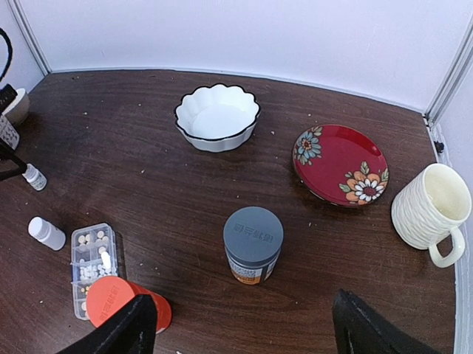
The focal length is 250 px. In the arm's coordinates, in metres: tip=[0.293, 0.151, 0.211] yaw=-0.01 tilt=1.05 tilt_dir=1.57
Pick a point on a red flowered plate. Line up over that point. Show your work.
Red flowered plate: pixel (341, 165)
Where the gripper would land: (248, 325)
Error right in the picture ≈ 0.151 m
Error up in the picture ≈ 0.221 m
Picture right, in the arm's axes = (cos(yaw), sin(yaw)) = (cos(-0.01), sin(-0.01)) = (1.000, -0.010)
Picture up, in the arm's axes = (-sin(yaw), cos(yaw)) = (0.010, 1.000)
Move = error right · picture right + error up · picture up = 0.151 · (1.000, -0.010) + 0.221 · (0.010, 1.000) = (0.153, 0.219) m
Goal = tip + move = (0.293, 0.151) + (0.153, 0.219) = (0.446, 0.370) m
Length of the move = √(0.153² + 0.219²) = 0.267 m
Lined up to begin with (within 0.02 m)? 0.267 ≥ 0.02, so no
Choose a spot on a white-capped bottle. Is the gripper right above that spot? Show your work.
White-capped bottle: pixel (41, 228)
Where the gripper would land: (248, 325)
Error right in the picture ≈ -0.279 m
Error up in the picture ≈ 0.089 m
Picture right, in the arm's axes = (cos(yaw), sin(yaw)) = (cos(-0.01), sin(-0.01)) = (1.000, -0.010)
Picture up, in the arm's axes = (-sin(yaw), cos(yaw)) = (0.010, 1.000)
Move = error right · picture right + error up · picture up = -0.279 · (1.000, -0.010) + 0.089 · (0.010, 1.000) = (-0.278, 0.092) m
Goal = tip + move = (0.293, 0.151) + (-0.278, 0.092) = (0.015, 0.243) m
Length of the move = √((-0.278)² + 0.092²) = 0.293 m
Lined up (within 0.02 m)? 0.293 ≥ 0.02, so no
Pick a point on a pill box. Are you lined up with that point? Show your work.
Pill box: pixel (91, 239)
Where the gripper would land: (248, 325)
Error right in the picture ≈ -0.220 m
Error up in the picture ≈ 0.100 m
Picture right, in the arm's axes = (cos(yaw), sin(yaw)) = (cos(-0.01), sin(-0.01)) = (1.000, -0.010)
Picture up, in the arm's axes = (-sin(yaw), cos(yaw)) = (0.010, 1.000)
Move = error right · picture right + error up · picture up = -0.220 · (1.000, -0.010) + 0.100 · (0.010, 1.000) = (-0.219, 0.102) m
Goal = tip + move = (0.293, 0.151) + (-0.219, 0.102) = (0.074, 0.253) m
Length of the move = √((-0.219)² + 0.102²) = 0.242 m
Lined up (within 0.02 m)? 0.242 ≥ 0.02, so no
